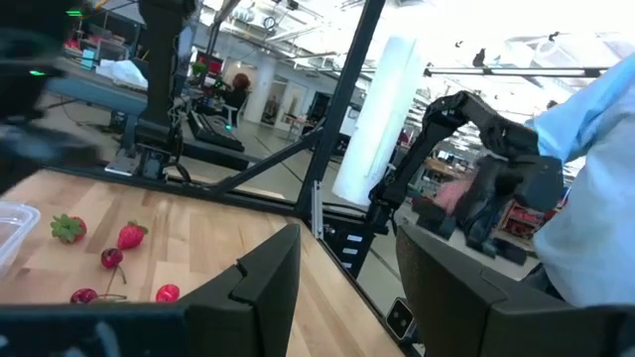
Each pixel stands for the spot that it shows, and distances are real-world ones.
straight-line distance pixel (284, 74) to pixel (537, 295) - 469.0 cm
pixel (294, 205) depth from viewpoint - 86.7 cm
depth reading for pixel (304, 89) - 445.6 cm
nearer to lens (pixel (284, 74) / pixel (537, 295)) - pixel (537, 295)
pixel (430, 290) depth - 8.0 cm
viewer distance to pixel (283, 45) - 456.4 cm
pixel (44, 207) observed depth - 47.4 cm
